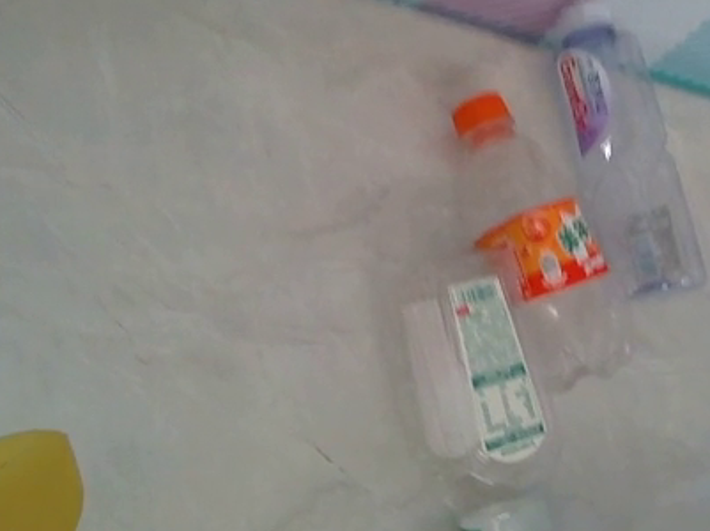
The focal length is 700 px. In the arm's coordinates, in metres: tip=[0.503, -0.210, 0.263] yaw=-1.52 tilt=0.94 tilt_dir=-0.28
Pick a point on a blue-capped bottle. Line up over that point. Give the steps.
Blue-capped bottle: pixel (632, 200)
Going straight down, the gripper lands at: (195, 497)
Offset right in the image ≈ 0.209 m
Offset up in the image ≈ 0.150 m
Image right, in the arm's axes = (cos(yaw), sin(yaw)) = (cos(-1.52), sin(-1.52)) = (0.051, -0.999)
Image up, in the arm's axes = (-sin(yaw), cos(yaw)) = (0.999, 0.051)
Move = offset right × image right + offset up × image up = 0.209 × (0.051, -0.999) + 0.150 × (0.999, 0.051) = (0.161, -0.201) m
New position = tip + move = (0.503, -0.210) + (0.161, -0.201) = (0.664, -0.411) m
Distance to move = √(0.161² + (-0.201)²) = 0.258 m
Lined up before the move (within 0.02 m)? 0.258 ≥ 0.02, so no
